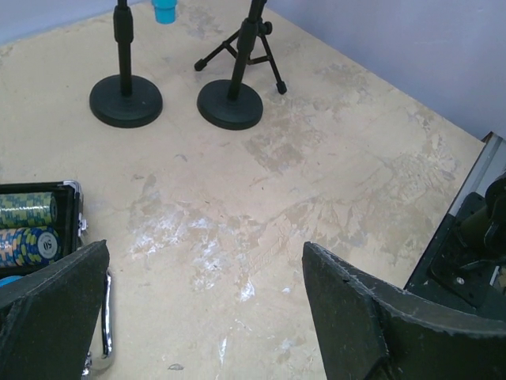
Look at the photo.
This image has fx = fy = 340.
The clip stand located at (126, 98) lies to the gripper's left.
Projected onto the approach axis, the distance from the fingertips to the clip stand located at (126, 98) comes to 367 mm.
